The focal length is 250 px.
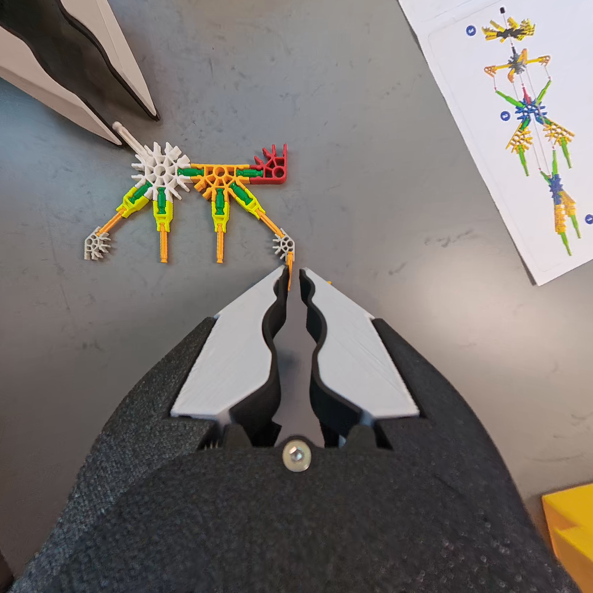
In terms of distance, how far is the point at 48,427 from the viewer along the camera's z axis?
16.3 centimetres

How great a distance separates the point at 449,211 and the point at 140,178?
0.676 ft

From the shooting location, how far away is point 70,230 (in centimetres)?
16.5

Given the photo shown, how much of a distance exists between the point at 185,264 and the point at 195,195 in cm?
4.7

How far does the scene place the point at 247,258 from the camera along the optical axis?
0.548 feet

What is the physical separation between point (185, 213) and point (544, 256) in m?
0.244

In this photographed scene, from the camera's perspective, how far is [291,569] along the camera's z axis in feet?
0.126

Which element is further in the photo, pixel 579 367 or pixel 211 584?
pixel 579 367

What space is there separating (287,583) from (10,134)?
0.271 metres

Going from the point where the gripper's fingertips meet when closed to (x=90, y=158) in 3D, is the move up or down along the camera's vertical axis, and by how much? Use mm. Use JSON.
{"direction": "up", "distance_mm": 77}

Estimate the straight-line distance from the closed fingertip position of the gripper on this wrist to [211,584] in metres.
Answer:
0.130

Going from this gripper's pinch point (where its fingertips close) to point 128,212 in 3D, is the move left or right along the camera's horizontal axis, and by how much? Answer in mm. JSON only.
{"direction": "left", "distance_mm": 110}

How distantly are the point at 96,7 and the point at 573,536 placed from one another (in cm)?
37.4

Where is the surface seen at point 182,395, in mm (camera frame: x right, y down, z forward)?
(-31, 27, 68)

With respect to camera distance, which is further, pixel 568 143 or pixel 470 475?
pixel 568 143

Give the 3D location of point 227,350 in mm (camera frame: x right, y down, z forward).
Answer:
(-23, 18, 82)

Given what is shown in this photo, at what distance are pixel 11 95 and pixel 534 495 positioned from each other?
0.439 m

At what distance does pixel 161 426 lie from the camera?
2.39 inches

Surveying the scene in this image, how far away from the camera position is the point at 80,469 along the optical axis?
0.532 feet

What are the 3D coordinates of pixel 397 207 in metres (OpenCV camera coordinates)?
(0.068, -0.061, 0.169)

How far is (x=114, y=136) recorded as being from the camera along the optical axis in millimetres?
158

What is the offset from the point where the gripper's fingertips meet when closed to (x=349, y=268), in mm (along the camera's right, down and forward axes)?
(36, -5, 15)

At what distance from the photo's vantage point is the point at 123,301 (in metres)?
0.165

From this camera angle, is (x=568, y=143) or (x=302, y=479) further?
(x=568, y=143)

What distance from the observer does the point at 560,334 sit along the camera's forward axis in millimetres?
169
